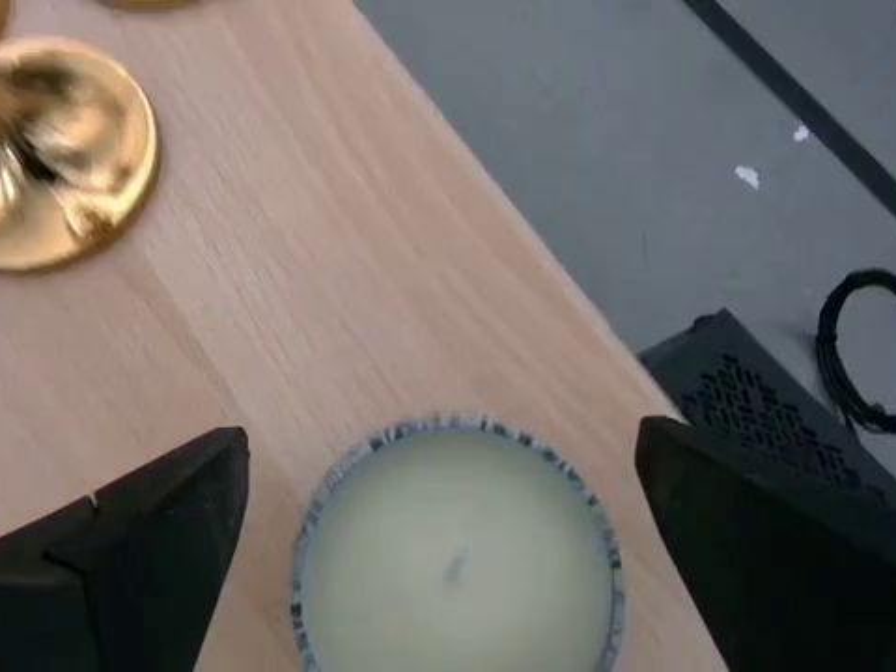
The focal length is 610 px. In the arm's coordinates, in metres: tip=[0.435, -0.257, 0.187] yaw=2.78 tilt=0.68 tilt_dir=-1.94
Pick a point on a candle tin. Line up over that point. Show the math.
Candle tin: pixel (454, 553)
Where the gripper would land: (442, 446)
Offset right in the picture ≈ 0.002 m
Offset up in the picture ≈ -0.020 m
Picture right, in the arm's axes = (cos(yaw), sin(yaw)) = (cos(2.78), sin(2.78)) = (-0.935, 0.354)
Picture up, in the arm's axes = (-sin(yaw), cos(yaw)) = (-0.354, -0.935)
Move = offset right · picture right + offset up · picture up = 0.002 · (-0.935, 0.354) + (-0.020) · (-0.354, -0.935) = (0.005, 0.019) m
New position = tip + move = (0.435, -0.257) + (0.005, 0.019) = (0.440, -0.238) m
Distance to move = √(0.005² + 0.019²) = 0.01965 m
Already lined up (within 0.02 m)? 0.01965 < 0.02, so yes
